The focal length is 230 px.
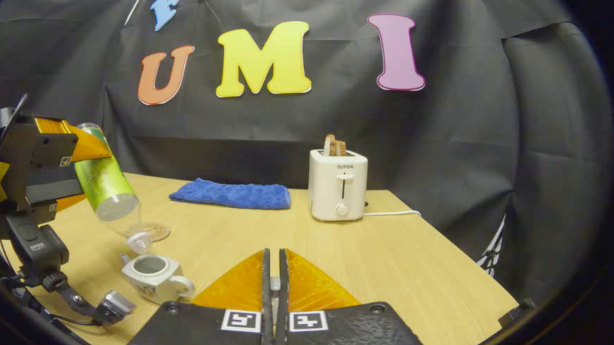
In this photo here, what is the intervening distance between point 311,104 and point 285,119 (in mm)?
98

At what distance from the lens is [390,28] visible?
1.712 ft

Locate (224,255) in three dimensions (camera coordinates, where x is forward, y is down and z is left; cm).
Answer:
(33.8, 16.6, 13.5)

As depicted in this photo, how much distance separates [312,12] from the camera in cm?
59.4

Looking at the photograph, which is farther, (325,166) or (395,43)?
(395,43)

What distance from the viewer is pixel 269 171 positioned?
0.742m

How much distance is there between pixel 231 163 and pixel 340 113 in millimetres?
417

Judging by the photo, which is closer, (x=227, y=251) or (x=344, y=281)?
(x=344, y=281)

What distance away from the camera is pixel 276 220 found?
50.6 centimetres

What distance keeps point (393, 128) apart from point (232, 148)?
1.766 ft

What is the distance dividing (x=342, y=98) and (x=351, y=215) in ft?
1.289

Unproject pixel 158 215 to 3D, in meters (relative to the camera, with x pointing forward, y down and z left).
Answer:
(0.446, 0.129, 0.355)

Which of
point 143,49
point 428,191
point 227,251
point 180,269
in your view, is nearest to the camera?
point 180,269

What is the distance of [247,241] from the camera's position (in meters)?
0.400

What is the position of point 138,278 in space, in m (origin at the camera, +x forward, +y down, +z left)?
(0.157, 0.134, 0.168)

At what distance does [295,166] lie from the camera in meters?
0.727

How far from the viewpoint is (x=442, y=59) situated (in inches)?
20.51

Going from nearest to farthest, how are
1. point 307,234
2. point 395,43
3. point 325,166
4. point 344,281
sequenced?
point 344,281 → point 307,234 → point 325,166 → point 395,43

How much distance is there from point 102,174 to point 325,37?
73.7cm

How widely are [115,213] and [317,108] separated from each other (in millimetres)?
623

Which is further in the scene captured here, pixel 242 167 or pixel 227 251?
pixel 242 167

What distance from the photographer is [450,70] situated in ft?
1.728

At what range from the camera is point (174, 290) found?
18.3cm
